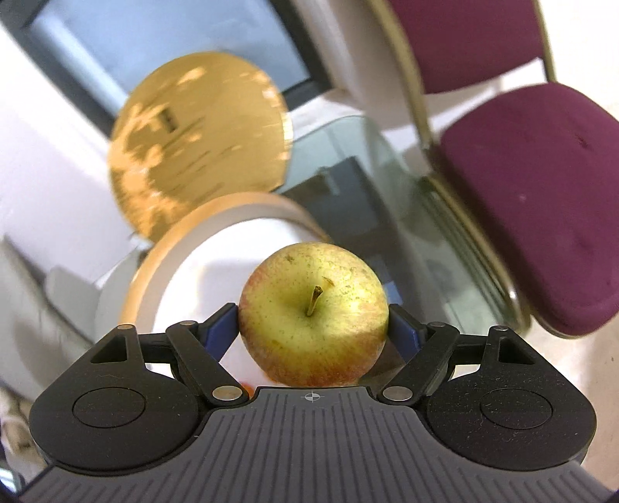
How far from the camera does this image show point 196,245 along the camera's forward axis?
449 millimetres

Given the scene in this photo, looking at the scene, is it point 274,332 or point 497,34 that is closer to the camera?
point 274,332

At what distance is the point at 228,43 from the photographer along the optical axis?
42.8 centimetres

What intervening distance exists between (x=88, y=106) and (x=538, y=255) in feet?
2.559

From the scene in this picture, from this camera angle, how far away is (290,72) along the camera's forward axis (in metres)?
0.517

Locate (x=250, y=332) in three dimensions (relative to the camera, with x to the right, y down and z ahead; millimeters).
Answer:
(-28, 36, 117)

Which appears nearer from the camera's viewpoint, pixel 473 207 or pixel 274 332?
pixel 274 332

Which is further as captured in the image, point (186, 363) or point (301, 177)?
point (301, 177)

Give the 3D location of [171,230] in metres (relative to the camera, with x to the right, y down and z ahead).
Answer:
(-0.234, -0.029, 0.427)

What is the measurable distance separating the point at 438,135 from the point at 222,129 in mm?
371

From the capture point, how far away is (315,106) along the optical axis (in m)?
0.581

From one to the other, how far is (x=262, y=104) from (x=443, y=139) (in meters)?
0.297

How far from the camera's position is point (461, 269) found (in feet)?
1.057

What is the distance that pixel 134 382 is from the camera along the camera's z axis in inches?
2.16

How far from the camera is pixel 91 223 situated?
0.529 meters

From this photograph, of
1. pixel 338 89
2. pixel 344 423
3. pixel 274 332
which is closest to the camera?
pixel 344 423

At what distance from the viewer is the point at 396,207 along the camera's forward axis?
406 mm

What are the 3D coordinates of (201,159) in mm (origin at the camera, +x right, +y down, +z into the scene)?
(-193, -149, 447)

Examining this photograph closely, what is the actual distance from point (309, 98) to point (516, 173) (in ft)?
1.461

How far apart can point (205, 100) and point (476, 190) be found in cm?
44.7

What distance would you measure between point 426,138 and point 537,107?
233mm

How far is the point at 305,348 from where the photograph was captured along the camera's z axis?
0.352ft

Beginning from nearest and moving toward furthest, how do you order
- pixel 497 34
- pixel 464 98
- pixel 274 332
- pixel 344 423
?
1. pixel 344 423
2. pixel 274 332
3. pixel 497 34
4. pixel 464 98
